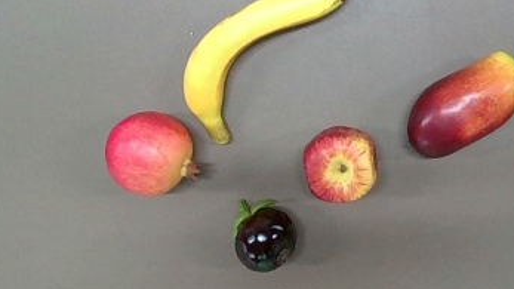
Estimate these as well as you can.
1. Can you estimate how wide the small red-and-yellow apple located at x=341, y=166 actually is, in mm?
The small red-and-yellow apple located at x=341, y=166: about 64 mm.
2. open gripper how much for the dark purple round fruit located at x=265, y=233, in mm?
Close to 55 mm.
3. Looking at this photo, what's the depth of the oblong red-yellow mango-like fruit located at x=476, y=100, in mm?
It's about 503 mm away.
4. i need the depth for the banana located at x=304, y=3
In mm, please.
It's 524 mm away.
